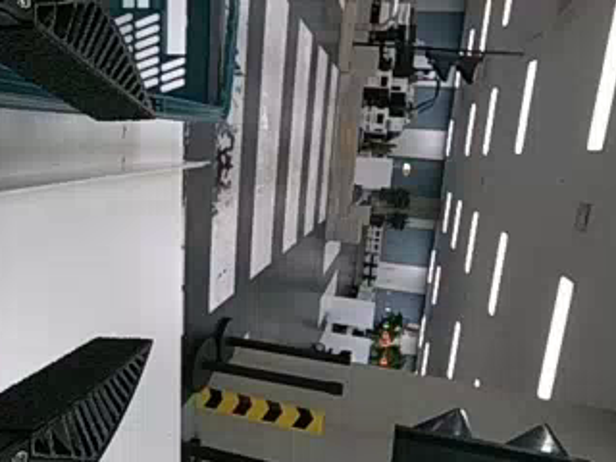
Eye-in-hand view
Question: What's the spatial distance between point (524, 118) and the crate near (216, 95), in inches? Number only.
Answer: 252

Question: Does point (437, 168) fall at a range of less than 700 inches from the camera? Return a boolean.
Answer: true

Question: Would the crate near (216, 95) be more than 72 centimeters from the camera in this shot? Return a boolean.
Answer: false

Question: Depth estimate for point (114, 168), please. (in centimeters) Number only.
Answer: 47

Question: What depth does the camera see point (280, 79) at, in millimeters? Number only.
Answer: 3456

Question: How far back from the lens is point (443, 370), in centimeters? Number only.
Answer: 929

